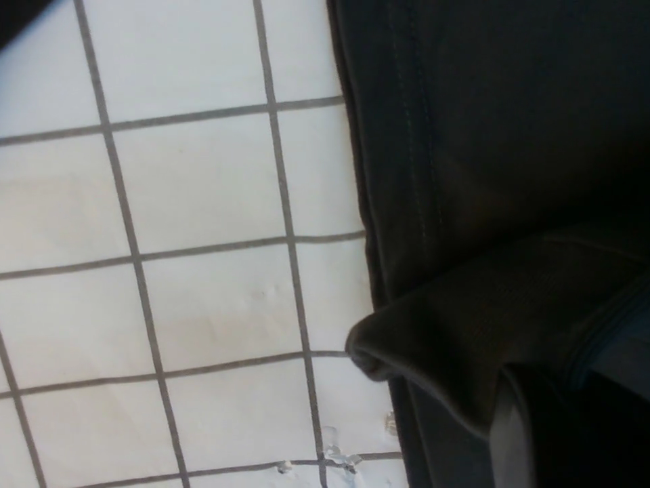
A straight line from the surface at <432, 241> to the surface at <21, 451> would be 6 inches long.
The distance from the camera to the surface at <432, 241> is 7 inches.
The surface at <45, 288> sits 7 inches from the camera.
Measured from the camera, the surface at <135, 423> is 8 inches away.
